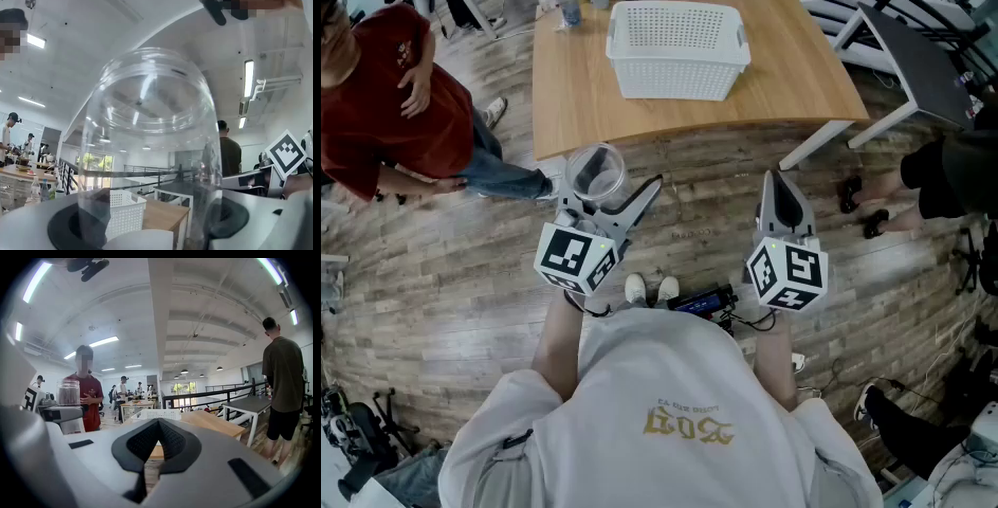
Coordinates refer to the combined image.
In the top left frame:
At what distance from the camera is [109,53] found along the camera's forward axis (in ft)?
7.14

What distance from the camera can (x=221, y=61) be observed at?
1947mm

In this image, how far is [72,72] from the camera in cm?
249.1

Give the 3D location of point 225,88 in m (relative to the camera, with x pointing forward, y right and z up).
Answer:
(2.750, 2.085, 1.144)

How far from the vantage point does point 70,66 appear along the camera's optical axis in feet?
7.48

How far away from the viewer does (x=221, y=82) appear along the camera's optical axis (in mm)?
2551

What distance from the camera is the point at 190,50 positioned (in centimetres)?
186.6

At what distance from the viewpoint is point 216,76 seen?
2.42 m

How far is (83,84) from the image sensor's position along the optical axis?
9.870 ft

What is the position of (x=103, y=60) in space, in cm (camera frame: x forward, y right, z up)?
(232.5, -138.4, 176.9)

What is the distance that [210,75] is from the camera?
2.43 metres

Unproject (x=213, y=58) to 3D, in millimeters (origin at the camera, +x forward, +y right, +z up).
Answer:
(1934, 1248, 1512)
